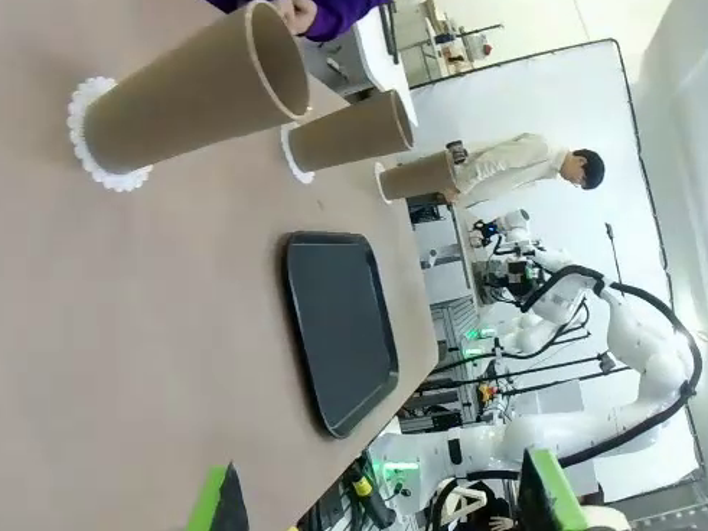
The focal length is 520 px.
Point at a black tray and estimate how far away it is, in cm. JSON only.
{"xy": [330, 266], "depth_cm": 76.7}
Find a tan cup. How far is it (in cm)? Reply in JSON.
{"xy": [234, 81], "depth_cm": 29.0}
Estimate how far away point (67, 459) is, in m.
0.272
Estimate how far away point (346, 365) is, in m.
0.744
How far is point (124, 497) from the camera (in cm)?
30.9
